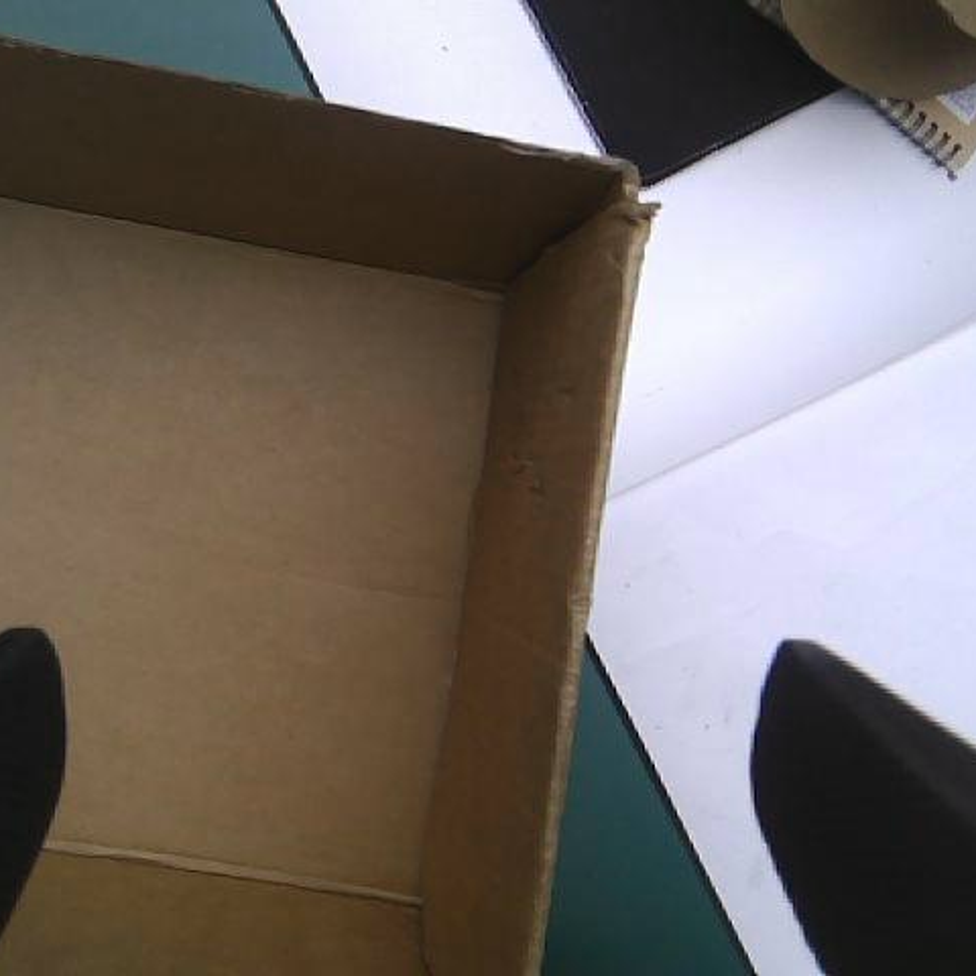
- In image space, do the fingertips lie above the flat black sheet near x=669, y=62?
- No
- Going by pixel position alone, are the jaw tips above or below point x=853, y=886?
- Above
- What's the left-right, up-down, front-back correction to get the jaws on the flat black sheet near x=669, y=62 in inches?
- Right: 4.7 inches, up: 2.8 inches, forward: 15.1 inches
